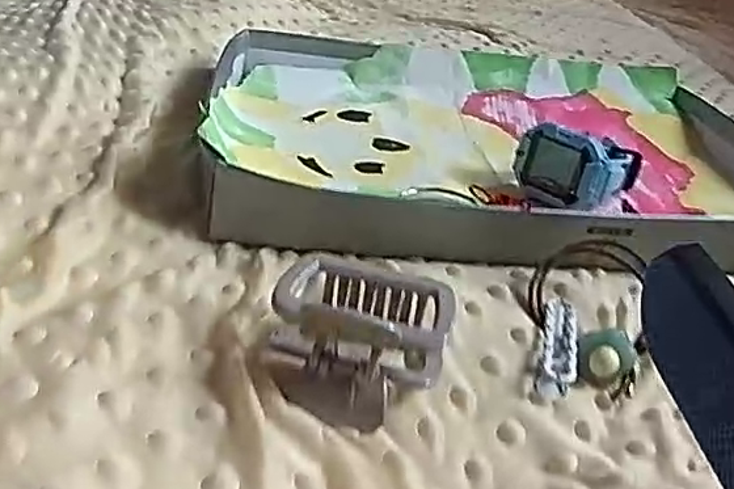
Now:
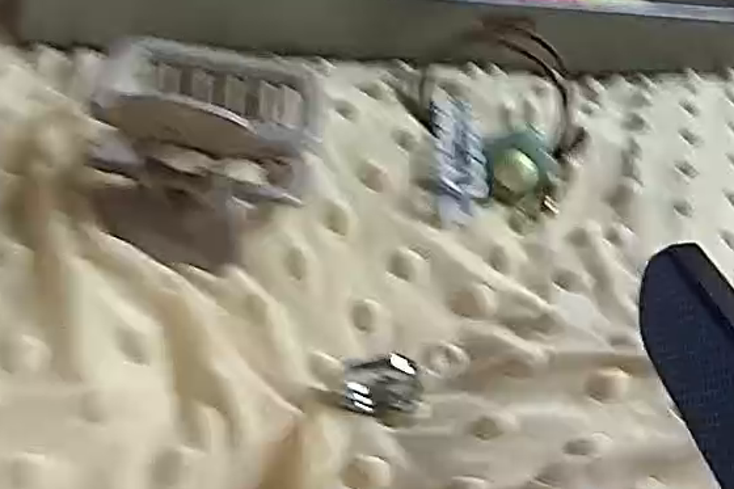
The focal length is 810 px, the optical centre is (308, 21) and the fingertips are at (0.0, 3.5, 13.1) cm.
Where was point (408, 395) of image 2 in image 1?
out of view
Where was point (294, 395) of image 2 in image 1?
out of view
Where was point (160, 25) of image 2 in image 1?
[326, 236]
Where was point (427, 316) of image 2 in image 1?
[523, 473]
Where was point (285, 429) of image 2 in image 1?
out of view
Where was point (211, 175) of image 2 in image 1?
[365, 361]
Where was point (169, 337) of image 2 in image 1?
[329, 479]
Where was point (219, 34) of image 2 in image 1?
[373, 244]
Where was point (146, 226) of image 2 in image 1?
[314, 397]
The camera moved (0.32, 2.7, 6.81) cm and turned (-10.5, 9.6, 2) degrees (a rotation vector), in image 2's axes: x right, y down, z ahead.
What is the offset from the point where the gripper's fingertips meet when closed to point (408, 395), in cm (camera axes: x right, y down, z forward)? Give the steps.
Match in image 1: out of view, so can't triangulate
Depth by eye ≈ 17.4 cm
Right of the camera ≈ 2.3 cm
Down from the camera ≈ 8.7 cm
Offset = (right, down, depth) - fingertips = (2.3, 8.7, 17.4) - (0.0, 3.5, 13.1) = (2.3, 5.2, 4.3) cm
Is that point where the fingertips would close? no
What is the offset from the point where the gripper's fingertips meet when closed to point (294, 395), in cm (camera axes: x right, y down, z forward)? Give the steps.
Match in image 1: out of view, so can't triangulate
Depth by eye ≈ 16.9 cm
Right of the camera ≈ -0.3 cm
Down from the camera ≈ 8.4 cm
Offset = (right, down, depth) - fingertips = (-0.3, 8.4, 16.9) - (0.0, 3.5, 13.1) = (-0.3, 4.9, 3.8) cm
Is that point where the fingertips would close? no
